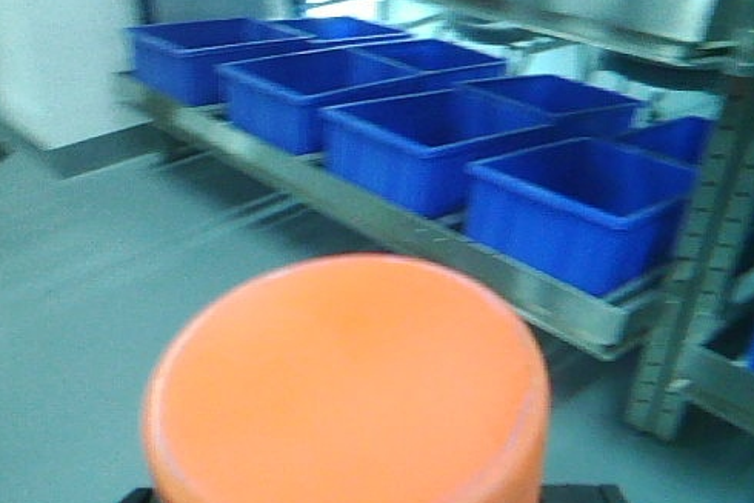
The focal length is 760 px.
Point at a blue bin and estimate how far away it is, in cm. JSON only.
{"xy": [585, 209], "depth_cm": 133.6}
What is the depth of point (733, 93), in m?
1.21
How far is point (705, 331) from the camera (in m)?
1.39
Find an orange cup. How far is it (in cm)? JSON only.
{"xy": [345, 422], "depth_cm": 8.7}
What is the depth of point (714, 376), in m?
1.37
